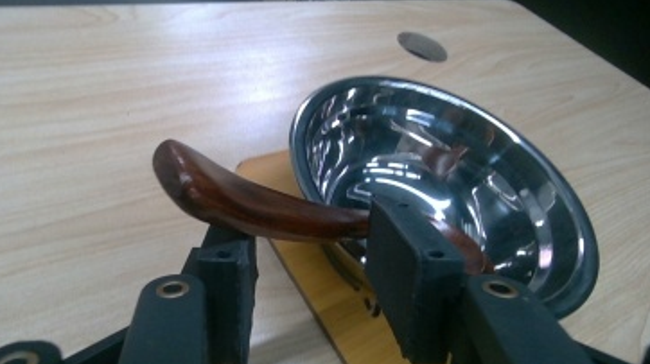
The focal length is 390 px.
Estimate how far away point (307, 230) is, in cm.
9.4
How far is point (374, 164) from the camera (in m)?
0.21
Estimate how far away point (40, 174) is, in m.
0.18
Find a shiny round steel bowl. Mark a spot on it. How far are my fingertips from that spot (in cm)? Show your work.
Where the fingertips would meet: pixel (307, 229), depth ≈ 11.4 cm
Shiny round steel bowl: pixel (392, 138), depth ≈ 20.9 cm
Forward = object depth - fingertip depth = 20.9 - 11.4 = 9.5 cm
Right of the fingertips ≈ 5.4 cm
Down from the fingertips ≈ -4.2 cm
Straight-line distance = √(forward² + right² + down²) = √(9.5² + 5.4² + (-4.2)²) = 11.7 cm
